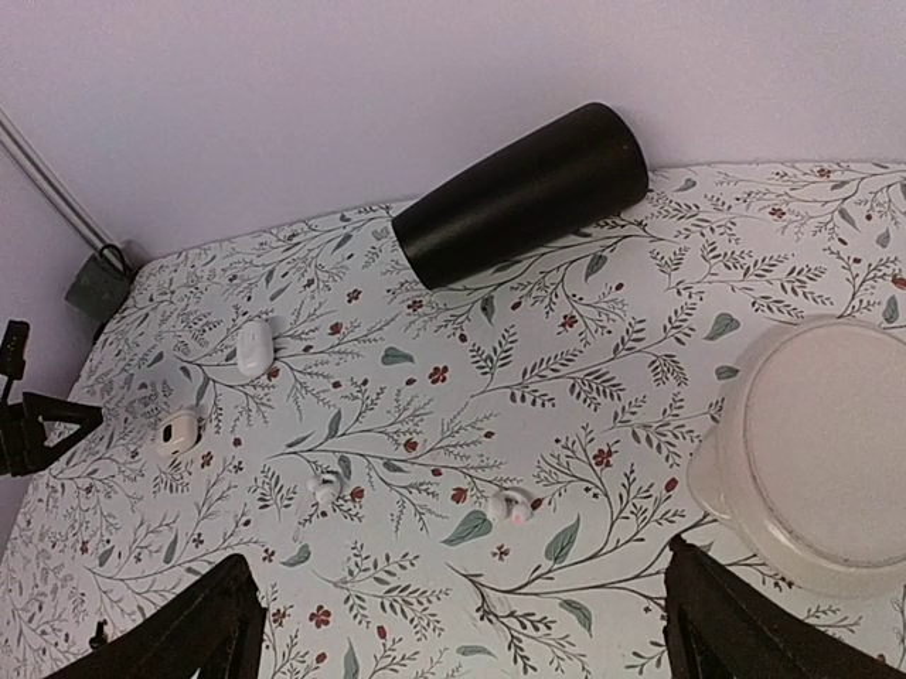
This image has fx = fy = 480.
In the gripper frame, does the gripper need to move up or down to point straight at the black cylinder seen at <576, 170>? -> up
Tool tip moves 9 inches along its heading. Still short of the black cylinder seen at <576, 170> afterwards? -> Yep.
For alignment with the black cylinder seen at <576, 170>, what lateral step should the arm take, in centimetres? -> right by 9.6
